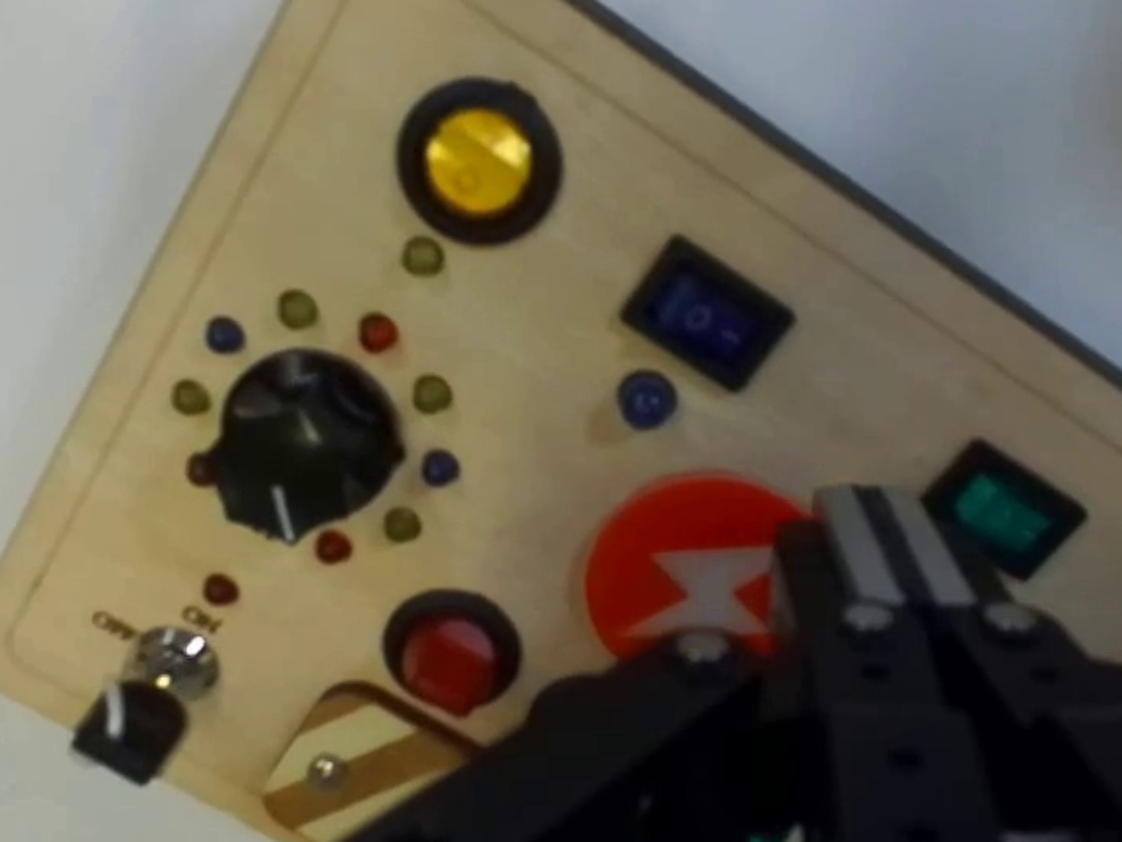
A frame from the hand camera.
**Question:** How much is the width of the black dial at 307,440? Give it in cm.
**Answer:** ~2.5 centimeters.

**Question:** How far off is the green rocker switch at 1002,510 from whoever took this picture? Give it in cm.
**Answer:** ~17.0 centimeters.

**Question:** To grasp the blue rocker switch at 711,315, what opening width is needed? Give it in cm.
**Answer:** ~1.5 centimeters.

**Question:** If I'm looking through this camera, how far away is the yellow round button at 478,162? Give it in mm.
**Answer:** ~156 millimeters.

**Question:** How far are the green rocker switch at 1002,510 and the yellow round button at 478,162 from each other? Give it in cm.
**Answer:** ~9.0 centimeters.

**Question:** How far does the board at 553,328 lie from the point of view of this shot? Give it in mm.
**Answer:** ~166 millimeters.

